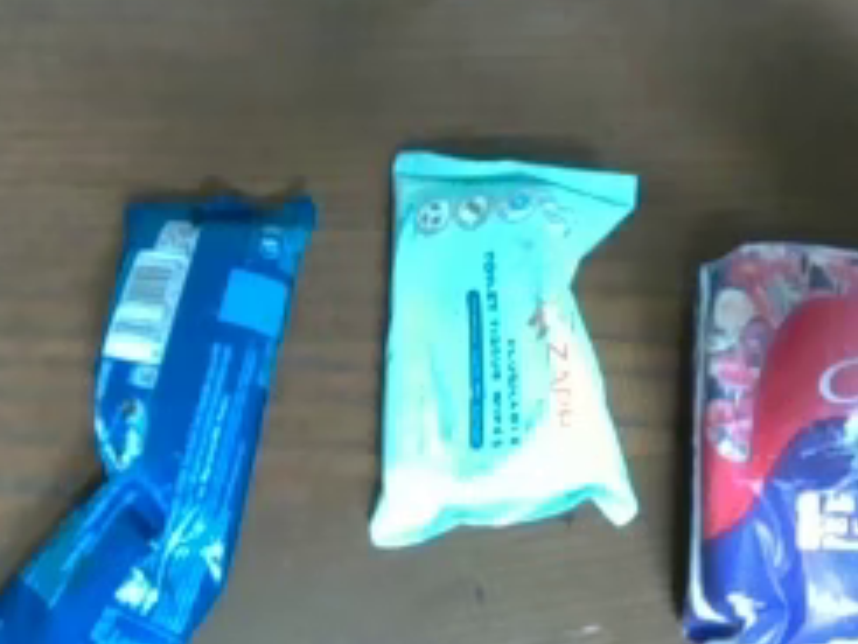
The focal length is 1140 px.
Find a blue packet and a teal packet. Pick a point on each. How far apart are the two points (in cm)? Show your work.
Blue packet: at (92, 624), depth: about 30.5 cm
Teal packet: at (502, 453), depth: about 34.2 cm
Offset across the image: about 11.7 cm
Depth offset = 34.2 - 30.5 = 3.7 cm
Total distance = sqrt(offset across the image^2 + depth offset^2) = sqrt(11.7^2 + 3.7^2) = 12.3 cm
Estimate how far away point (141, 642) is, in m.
0.31
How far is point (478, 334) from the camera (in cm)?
35.3
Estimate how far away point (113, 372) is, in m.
0.33
